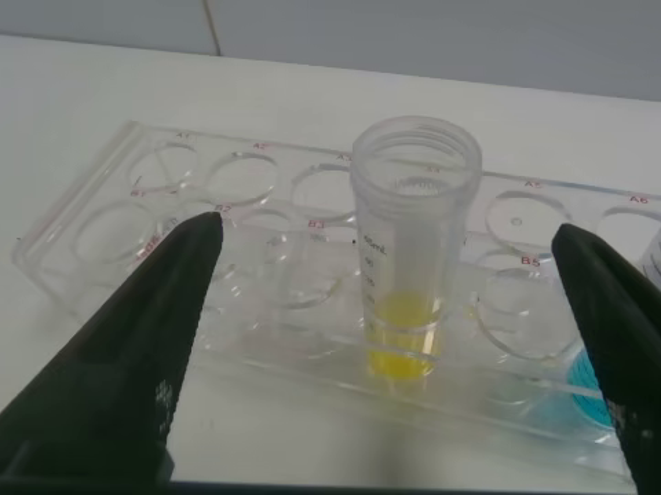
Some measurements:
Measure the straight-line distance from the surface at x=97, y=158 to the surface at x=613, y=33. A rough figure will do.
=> 0.34 metres
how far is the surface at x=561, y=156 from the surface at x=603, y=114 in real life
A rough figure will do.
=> 0.06 metres
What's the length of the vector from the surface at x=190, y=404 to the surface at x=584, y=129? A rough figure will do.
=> 0.28 metres
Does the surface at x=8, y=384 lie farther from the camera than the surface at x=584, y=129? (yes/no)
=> no
